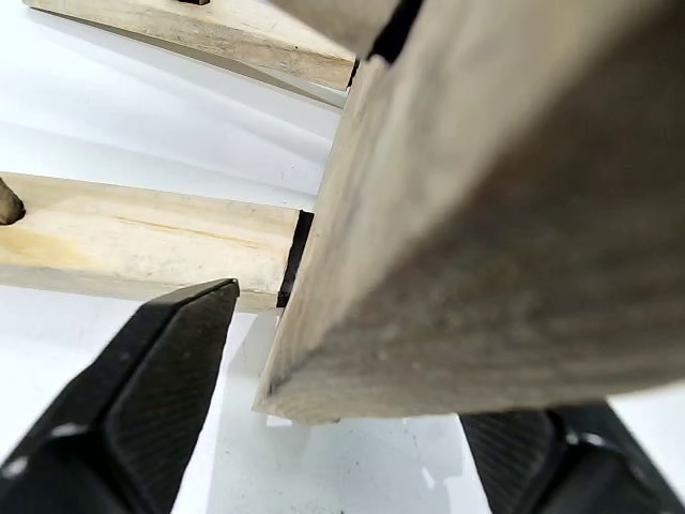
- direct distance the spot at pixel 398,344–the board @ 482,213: 28 millimetres.
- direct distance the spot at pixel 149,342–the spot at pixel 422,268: 51 millimetres.
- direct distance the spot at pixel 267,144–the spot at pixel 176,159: 51 millimetres.
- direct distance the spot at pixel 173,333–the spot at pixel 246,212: 65 millimetres.
